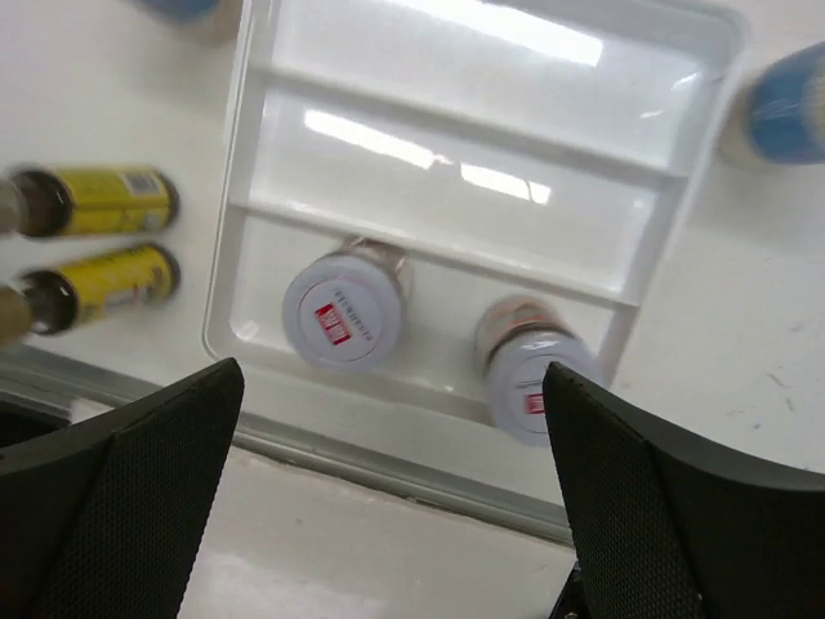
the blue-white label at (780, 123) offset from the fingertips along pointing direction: 15.3 cm
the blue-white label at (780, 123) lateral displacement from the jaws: 18.9 cm right
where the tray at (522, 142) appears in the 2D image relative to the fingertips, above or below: above
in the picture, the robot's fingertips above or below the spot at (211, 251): below
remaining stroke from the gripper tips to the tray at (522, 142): 20.8 cm
